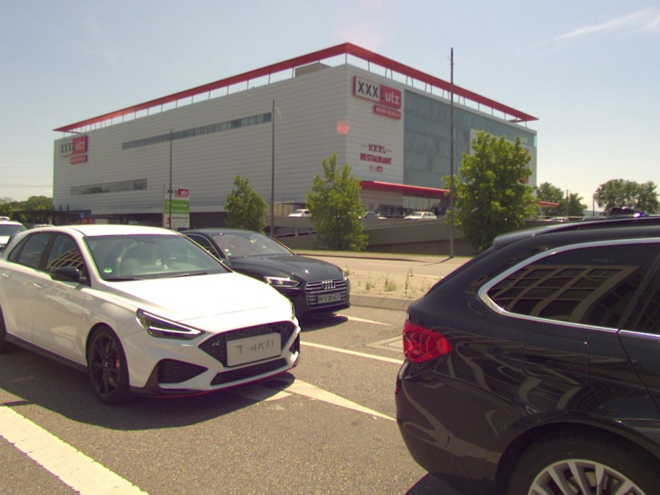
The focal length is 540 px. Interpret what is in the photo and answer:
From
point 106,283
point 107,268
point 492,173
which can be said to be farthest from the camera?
point 492,173

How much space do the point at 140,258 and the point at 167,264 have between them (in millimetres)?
631

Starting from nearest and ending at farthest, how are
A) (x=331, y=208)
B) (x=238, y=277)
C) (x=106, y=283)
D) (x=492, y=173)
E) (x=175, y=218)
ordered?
(x=106, y=283) < (x=238, y=277) < (x=492, y=173) < (x=331, y=208) < (x=175, y=218)

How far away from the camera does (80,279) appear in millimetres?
4952

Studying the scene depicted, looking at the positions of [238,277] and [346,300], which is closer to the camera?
[238,277]

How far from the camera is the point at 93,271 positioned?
4837 mm

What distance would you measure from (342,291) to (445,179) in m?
29.6

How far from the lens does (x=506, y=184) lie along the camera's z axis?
33.9 meters

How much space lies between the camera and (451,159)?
3054 centimetres

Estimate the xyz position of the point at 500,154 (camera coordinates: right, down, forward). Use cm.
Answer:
(1072, -572, 3429)

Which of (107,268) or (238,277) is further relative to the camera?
(238,277)

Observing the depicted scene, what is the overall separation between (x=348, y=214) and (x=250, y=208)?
11.9m

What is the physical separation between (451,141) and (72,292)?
27862 millimetres

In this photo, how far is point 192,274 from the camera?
5.29 metres

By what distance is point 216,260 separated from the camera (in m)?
5.98

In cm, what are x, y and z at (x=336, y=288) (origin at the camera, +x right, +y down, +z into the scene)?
(9, 57, 787)

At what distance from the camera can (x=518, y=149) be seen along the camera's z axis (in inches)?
1317

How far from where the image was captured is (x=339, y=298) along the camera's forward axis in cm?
794

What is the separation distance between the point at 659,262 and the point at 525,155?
3310cm

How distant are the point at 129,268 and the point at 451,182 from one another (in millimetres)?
26420

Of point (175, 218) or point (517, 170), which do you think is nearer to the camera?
point (517, 170)

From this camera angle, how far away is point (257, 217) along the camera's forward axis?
50.8m

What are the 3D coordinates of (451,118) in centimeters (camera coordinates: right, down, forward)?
(677, -701, 3030)
